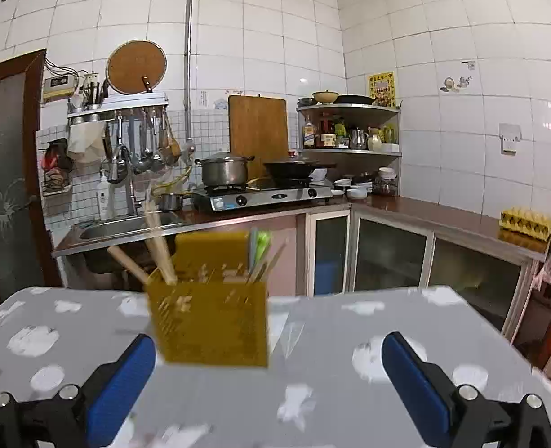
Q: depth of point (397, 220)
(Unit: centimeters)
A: About 131.2 cm.
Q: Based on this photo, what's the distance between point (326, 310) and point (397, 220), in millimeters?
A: ~1014 mm
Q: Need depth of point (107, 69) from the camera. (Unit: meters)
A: Approximately 1.224 m.
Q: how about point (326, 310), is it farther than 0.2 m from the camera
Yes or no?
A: yes
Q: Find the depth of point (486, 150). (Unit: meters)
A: 1.261 m, roughly.
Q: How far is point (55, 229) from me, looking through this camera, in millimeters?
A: Close to 1254 mm.
